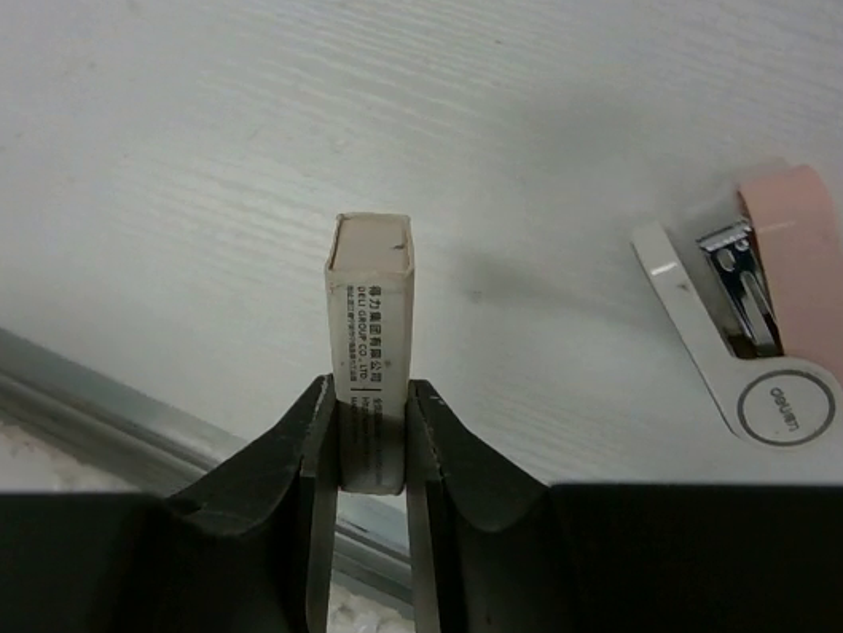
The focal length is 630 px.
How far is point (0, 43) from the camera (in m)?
0.21
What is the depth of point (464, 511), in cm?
6.9
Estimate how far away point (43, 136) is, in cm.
22.3
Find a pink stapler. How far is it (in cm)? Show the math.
Pixel: (784, 378)
Edges: (732, 224), (824, 433)
Apparent size = √((824 - 732)² + (433 - 224)²) = 228 px
Physical size ≈ 5.5 cm
Depth = focal length × physical size / apparent size = 630 × 5.5 / 228 = 15.2 cm
